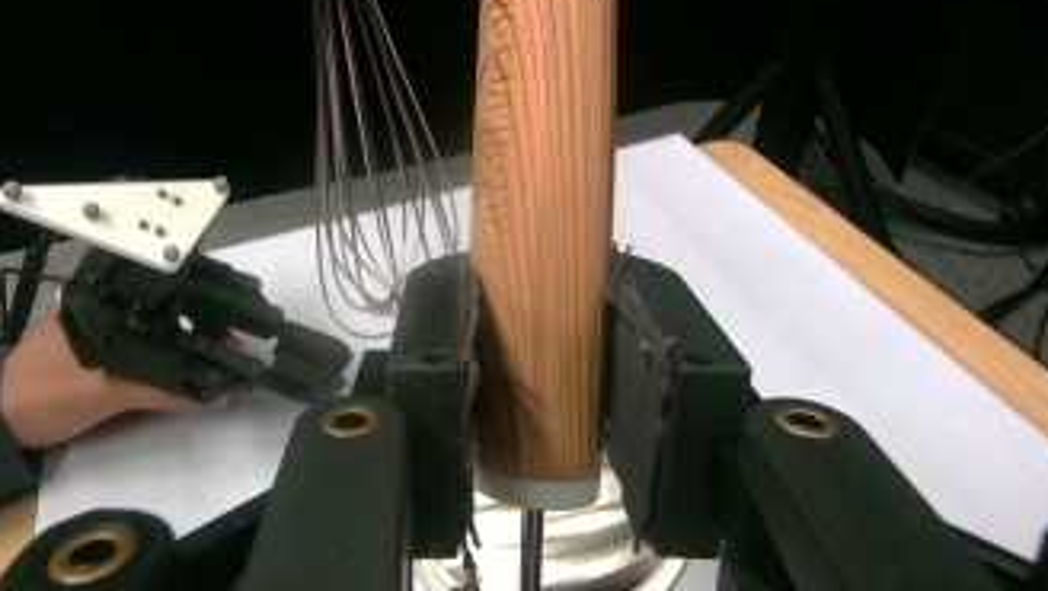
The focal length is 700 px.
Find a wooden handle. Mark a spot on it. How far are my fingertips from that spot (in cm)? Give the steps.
Where the fingertips would meet: at (523, 323), depth ≈ 11.2 cm
Wooden handle: at (547, 1), depth ≈ 9.4 cm
Forward = object depth − fingertip depth = 9.4 − 11.2 = -1.8 cm
Right of the fingertips ≈ 0.2 cm
Down from the fingertips ≈ -4.5 cm
Straight-line distance = √(forward² + right² + down²) = √((-1.8)² + 0.2² + (-4.5)²) = 4.9 cm
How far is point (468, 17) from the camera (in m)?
1.33
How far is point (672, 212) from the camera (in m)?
0.51
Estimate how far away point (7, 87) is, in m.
1.09
